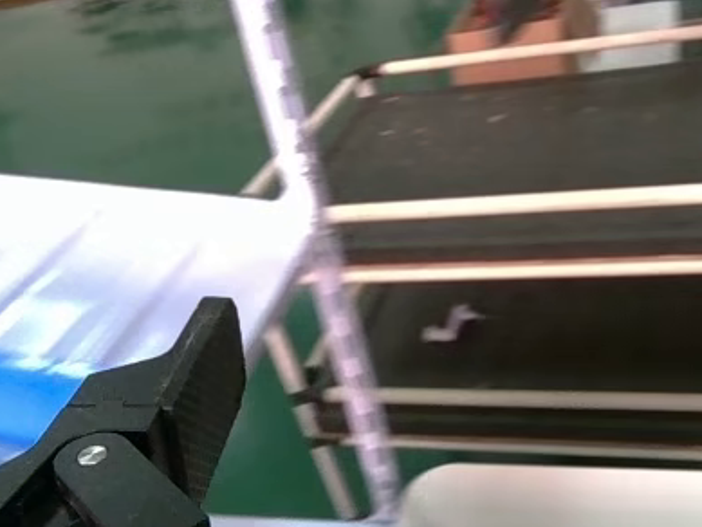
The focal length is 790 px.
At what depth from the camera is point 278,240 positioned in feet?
2.187

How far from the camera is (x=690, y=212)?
3.416 feet

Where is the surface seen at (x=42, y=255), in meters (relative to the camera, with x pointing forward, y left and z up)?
(0.690, 0.255, 0.006)

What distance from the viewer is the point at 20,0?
639.0 centimetres

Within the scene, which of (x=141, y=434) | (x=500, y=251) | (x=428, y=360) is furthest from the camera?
(x=428, y=360)

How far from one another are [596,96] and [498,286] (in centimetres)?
40.9

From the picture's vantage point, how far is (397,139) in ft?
4.619

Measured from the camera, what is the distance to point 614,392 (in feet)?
4.131

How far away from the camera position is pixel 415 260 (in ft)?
3.839

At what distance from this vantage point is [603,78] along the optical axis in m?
1.481

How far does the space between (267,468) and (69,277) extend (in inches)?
57.05

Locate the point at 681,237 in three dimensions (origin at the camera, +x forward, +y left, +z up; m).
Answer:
(1.017, -0.446, 0.036)

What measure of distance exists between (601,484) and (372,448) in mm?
228

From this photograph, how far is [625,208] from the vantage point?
1082mm

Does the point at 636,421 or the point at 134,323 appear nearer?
the point at 134,323

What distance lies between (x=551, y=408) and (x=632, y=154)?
43.5 centimetres
